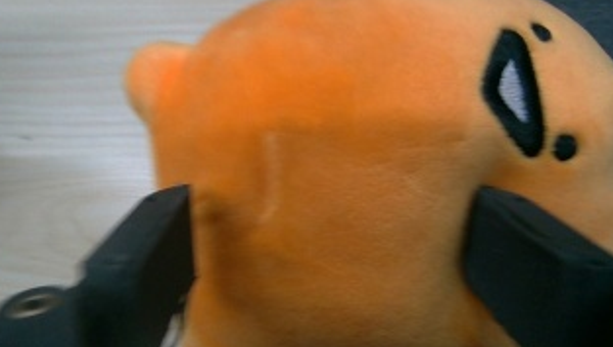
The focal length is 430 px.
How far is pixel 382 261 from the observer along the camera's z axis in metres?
0.087

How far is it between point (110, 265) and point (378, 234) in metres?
0.050

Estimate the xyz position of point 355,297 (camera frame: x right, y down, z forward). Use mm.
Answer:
(10, 25, 87)

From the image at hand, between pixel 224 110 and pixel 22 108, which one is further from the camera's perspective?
pixel 22 108

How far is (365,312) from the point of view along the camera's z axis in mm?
87

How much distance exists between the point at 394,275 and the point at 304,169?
2.8 cm

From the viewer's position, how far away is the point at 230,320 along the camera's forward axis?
9.5 centimetres

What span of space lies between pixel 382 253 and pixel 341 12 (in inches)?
1.98

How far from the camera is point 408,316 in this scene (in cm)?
8.7

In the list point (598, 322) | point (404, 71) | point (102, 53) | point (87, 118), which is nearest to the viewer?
point (598, 322)

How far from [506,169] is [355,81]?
0.121 feet

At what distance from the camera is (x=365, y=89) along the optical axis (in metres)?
0.085

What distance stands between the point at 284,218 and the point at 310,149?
15 mm

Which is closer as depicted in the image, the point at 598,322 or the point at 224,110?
the point at 598,322

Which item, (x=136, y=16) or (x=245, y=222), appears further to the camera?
(x=136, y=16)

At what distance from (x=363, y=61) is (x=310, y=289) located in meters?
0.048

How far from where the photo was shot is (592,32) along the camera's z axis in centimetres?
106.1

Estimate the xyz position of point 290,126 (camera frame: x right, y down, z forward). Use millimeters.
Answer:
(-3, -10, 87)

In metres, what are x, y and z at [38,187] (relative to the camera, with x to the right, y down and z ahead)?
(-0.130, 0.007, 0.201)

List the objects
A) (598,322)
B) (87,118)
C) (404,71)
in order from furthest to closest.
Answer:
(87,118)
(404,71)
(598,322)

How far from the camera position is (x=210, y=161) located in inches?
3.74

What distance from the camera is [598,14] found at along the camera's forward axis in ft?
3.566

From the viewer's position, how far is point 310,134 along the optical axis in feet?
0.285
